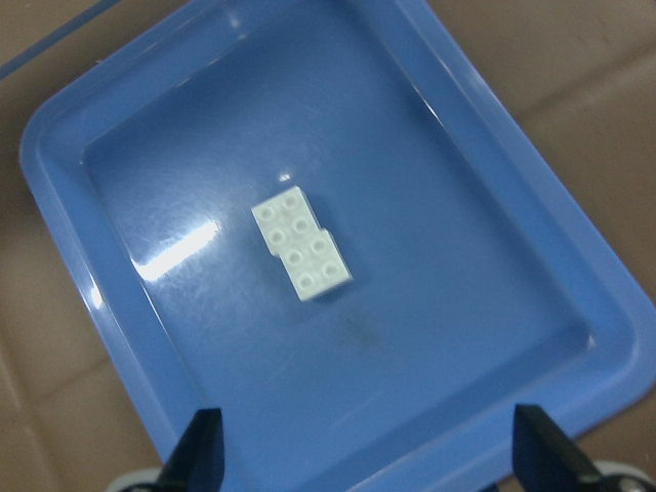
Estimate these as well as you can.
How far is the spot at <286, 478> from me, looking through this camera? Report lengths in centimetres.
27.7 cm

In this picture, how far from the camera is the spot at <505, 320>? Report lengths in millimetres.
269 mm

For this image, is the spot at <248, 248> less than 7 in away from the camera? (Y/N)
N

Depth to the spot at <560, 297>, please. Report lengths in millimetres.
265 mm

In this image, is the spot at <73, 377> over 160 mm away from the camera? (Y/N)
Y

